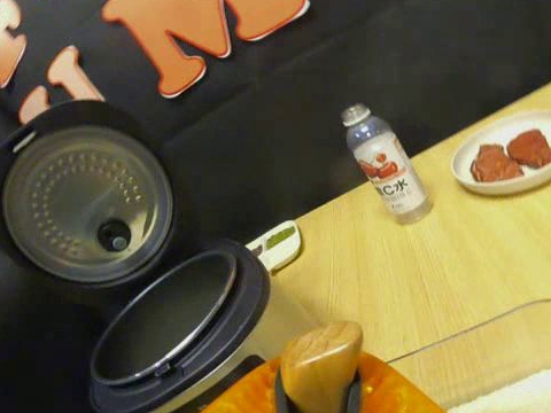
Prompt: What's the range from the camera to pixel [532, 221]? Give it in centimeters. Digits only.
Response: 33.7

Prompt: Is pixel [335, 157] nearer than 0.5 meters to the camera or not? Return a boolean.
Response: False

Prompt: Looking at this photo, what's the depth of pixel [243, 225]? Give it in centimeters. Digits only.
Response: 86.8

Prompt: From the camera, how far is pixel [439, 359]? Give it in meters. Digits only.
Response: 0.262

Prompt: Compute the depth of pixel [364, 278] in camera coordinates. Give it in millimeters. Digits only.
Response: 452

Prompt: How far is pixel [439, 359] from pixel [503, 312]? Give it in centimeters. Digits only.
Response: 7.4

